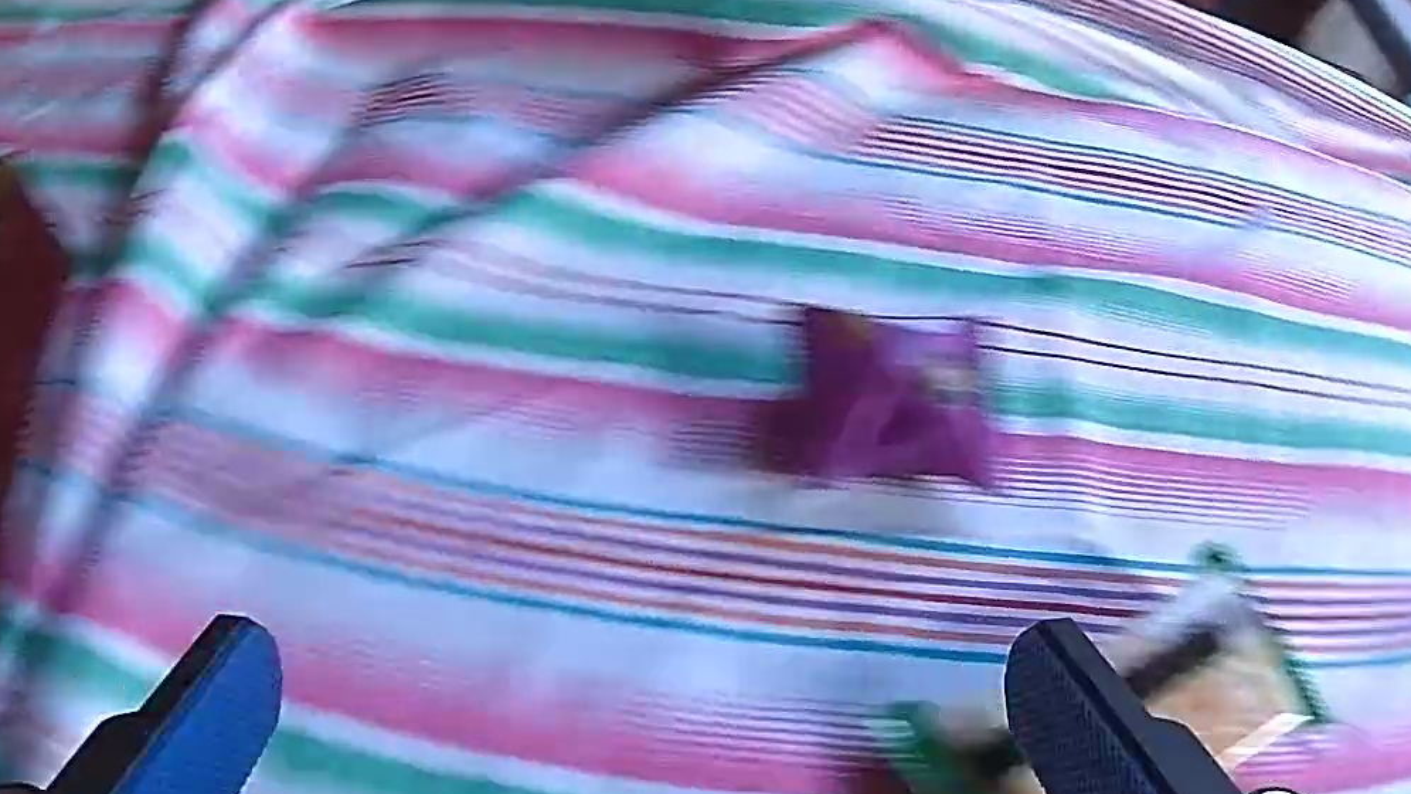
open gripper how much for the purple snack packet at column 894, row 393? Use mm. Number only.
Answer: 48
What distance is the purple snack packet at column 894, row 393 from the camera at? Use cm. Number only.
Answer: 21.3
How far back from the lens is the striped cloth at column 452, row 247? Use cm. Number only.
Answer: 27.2
